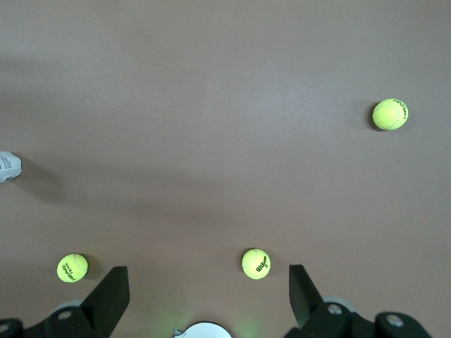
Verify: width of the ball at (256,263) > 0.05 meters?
yes
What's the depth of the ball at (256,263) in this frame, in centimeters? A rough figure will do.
63 centimeters
